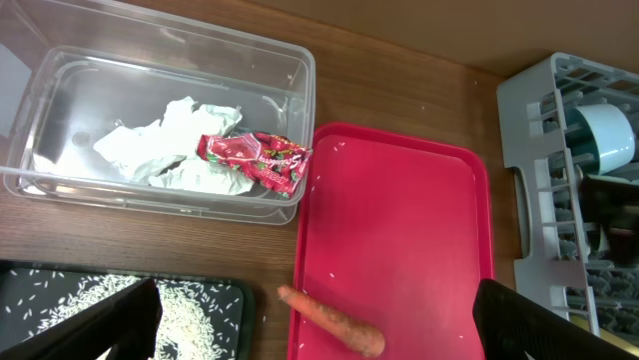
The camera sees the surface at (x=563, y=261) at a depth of 43.6cm.
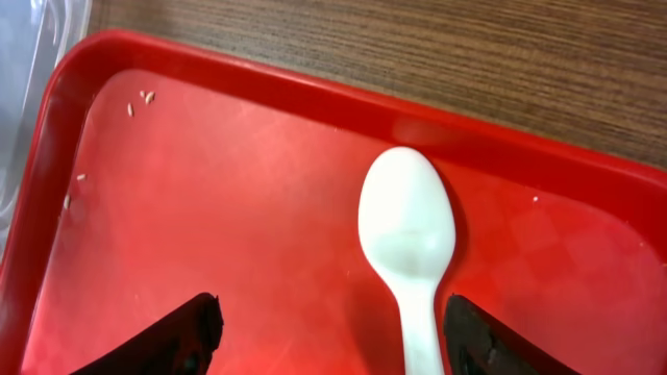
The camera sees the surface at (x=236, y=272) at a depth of 15.3cm.
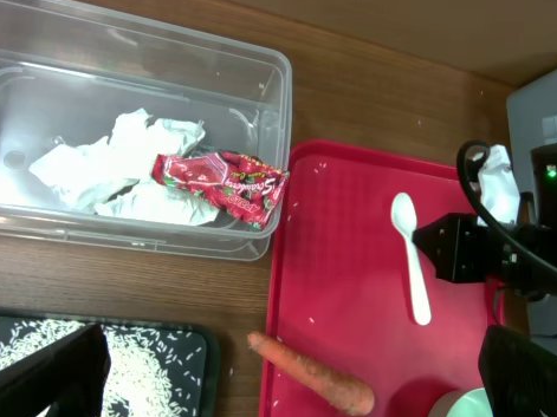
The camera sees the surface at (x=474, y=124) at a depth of 54.2cm.
